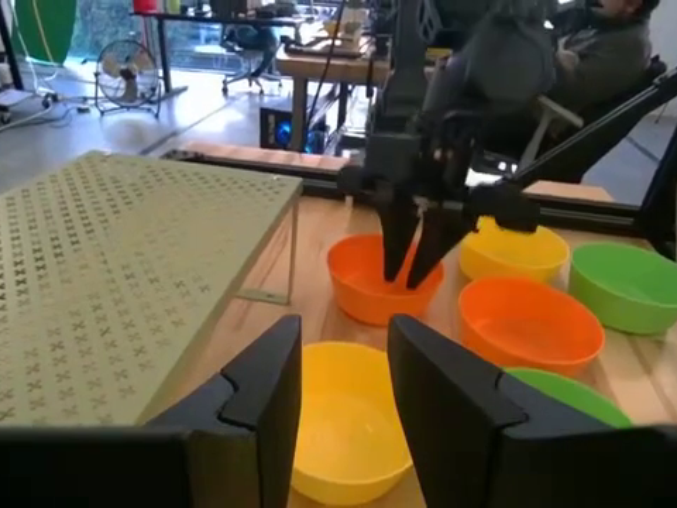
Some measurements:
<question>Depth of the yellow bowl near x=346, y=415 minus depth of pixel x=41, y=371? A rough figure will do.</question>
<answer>0.16 meters.</answer>
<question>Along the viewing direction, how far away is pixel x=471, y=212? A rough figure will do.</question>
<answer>0.37 meters.</answer>
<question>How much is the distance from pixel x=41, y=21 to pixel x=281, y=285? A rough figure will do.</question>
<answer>4.99 meters.</answer>
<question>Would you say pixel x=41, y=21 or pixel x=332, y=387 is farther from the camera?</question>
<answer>Pixel x=41, y=21.</answer>
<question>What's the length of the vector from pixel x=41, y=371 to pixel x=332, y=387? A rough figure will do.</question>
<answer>0.22 meters.</answer>
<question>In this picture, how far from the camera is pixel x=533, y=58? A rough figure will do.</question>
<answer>0.33 meters.</answer>
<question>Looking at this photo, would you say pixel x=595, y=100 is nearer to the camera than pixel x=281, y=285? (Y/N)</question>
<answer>N.</answer>
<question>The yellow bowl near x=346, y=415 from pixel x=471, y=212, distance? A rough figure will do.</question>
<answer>0.19 meters.</answer>
